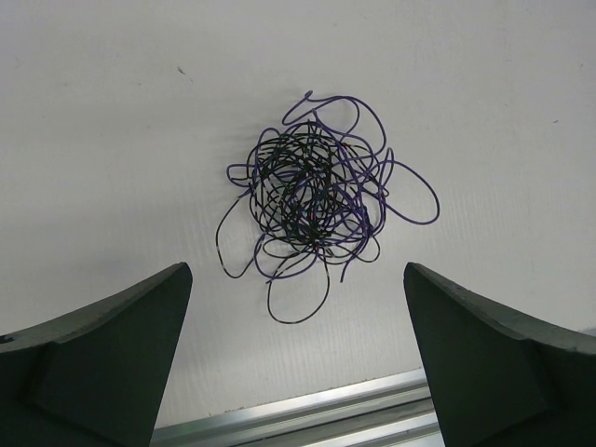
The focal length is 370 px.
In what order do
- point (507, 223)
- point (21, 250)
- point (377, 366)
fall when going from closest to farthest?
point (21, 250), point (377, 366), point (507, 223)

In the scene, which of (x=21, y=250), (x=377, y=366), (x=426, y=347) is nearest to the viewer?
(x=426, y=347)

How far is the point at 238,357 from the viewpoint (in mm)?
289

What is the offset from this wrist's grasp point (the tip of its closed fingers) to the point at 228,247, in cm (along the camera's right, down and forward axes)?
(-4.7, -0.4, 14.0)

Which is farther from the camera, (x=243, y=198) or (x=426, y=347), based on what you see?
(x=243, y=198)

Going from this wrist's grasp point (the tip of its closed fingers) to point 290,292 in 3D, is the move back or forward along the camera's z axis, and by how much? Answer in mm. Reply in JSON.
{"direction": "forward", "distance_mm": 148}

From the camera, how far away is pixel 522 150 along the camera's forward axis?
0.336 metres

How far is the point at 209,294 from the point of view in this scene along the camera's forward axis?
287 mm

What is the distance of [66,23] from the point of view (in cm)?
27.3

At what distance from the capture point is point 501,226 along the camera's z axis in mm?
331

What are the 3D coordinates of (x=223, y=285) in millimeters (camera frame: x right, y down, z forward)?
(-53, 44, 289)

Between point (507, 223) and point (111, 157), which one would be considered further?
point (507, 223)

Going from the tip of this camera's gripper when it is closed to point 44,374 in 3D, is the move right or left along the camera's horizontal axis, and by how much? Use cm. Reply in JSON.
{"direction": "left", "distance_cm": 4.3}

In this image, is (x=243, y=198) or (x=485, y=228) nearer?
(x=243, y=198)

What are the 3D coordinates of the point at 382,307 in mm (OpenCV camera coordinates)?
(80, 66, 310)

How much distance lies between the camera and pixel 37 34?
270 mm

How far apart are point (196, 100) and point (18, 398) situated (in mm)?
264

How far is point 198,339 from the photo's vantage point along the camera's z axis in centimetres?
28.5

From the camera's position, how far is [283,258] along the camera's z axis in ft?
0.973

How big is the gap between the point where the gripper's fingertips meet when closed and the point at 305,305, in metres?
0.157

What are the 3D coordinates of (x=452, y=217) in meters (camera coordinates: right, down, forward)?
(0.147, -0.012, 0.322)

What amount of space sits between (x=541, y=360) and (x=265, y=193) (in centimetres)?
24.7

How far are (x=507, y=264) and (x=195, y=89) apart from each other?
31.9 cm

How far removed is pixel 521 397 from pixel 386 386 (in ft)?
0.872

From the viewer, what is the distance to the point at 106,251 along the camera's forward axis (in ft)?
0.903

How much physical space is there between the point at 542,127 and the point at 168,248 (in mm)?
363

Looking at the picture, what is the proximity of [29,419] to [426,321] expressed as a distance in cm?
10.9
